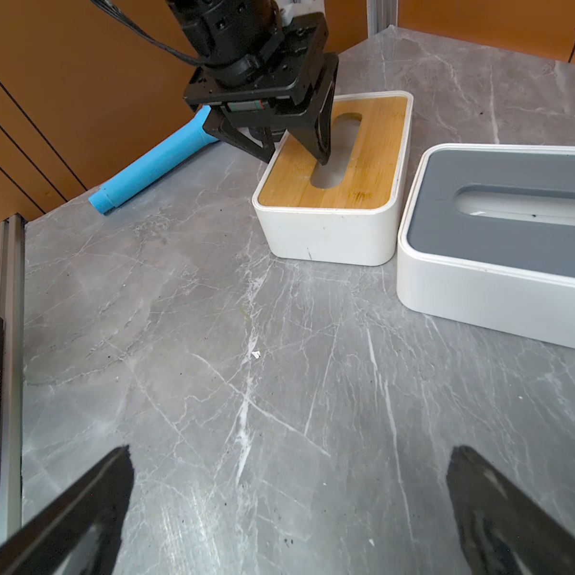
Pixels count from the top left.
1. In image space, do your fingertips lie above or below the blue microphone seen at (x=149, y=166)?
below
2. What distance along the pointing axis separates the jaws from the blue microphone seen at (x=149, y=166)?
39.5 centimetres
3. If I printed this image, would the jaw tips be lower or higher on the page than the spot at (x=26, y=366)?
lower
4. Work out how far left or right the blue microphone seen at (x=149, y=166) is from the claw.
left 19.8 centimetres
